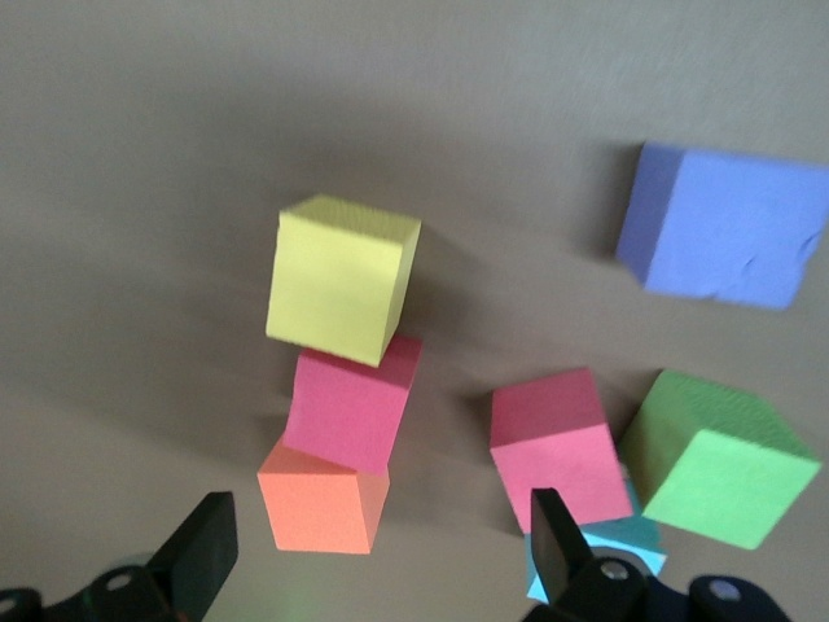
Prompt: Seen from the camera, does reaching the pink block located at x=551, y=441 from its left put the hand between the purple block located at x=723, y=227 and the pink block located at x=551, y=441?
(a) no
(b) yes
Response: a

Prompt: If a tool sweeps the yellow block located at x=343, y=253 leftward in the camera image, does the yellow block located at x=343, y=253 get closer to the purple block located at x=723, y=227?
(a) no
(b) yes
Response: a

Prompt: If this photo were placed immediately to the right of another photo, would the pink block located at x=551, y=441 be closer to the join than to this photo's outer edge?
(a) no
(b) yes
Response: a

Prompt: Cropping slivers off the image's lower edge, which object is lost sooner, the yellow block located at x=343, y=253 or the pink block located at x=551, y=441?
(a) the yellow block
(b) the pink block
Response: b

